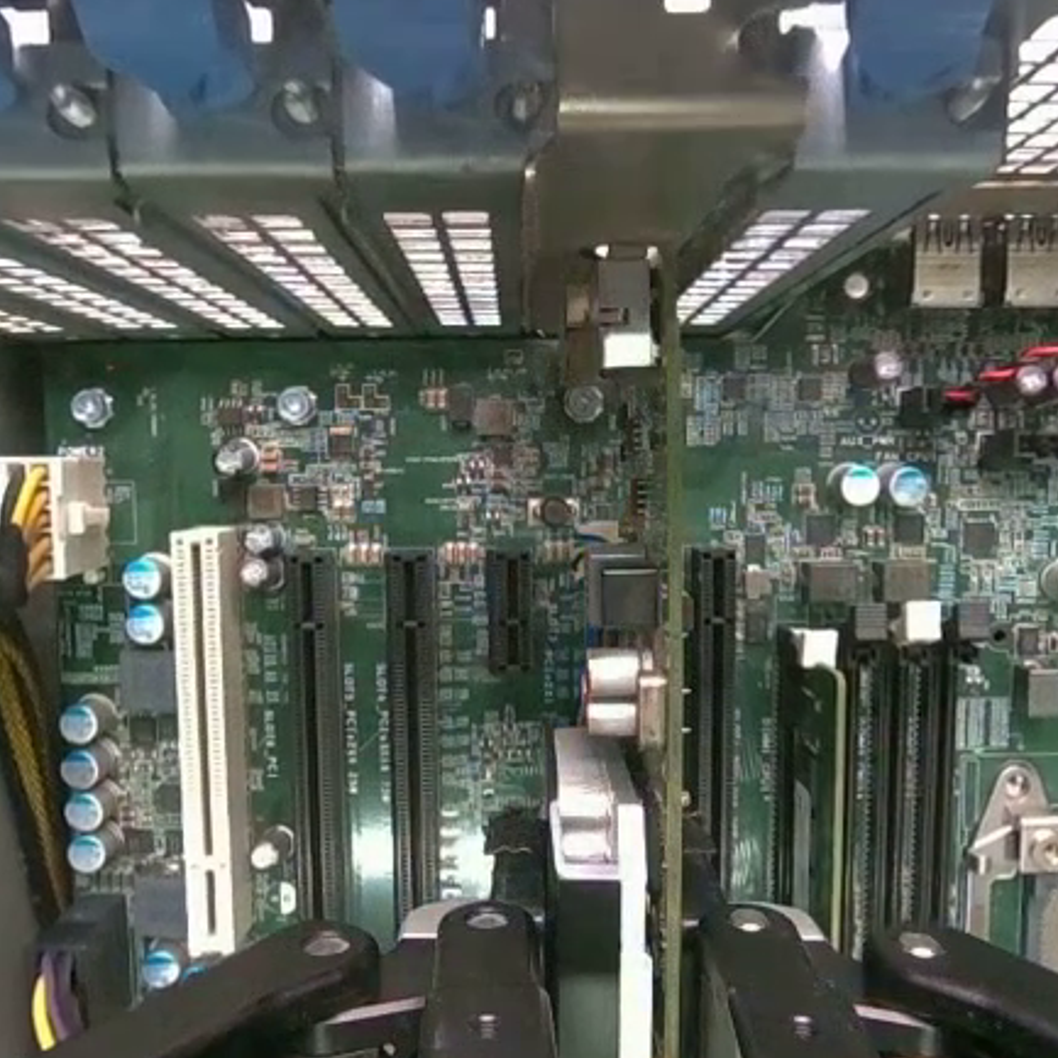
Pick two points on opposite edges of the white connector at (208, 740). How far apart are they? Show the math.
Real size ≈ 1.3 cm
Endpoints: (178, 741), (244, 739)
Size in pixels = √((244 - 178)² + (741 - 739)²) = 66 px
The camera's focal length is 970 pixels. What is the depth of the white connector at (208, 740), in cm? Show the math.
Distance = focal length × real size / size in pixels = 970 × 1.3 / 66 = 19.1 cm
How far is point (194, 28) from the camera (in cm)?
7.7
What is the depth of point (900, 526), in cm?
20.1
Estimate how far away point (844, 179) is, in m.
0.093
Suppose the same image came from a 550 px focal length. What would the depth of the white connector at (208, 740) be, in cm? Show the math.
Distance = focal length × real size / size in pixels = 550 × 1.3 / 66 = 10.8 cm
